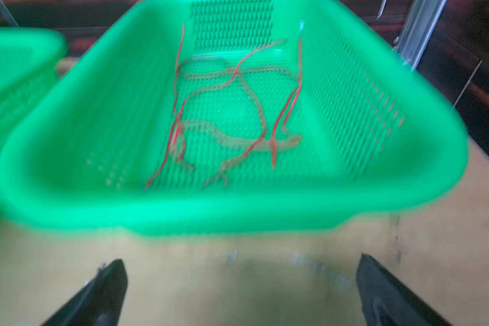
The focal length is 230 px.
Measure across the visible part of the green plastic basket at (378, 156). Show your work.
Actual size: about 26.0 cm
Edge pixels: (25, 118), (445, 99)
Size in pixels = sqrt((445 - 25)^2 + (118 - 99)^2) = 420 px
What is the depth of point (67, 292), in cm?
16.8
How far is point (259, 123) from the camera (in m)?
0.28
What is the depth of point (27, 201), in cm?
10.7
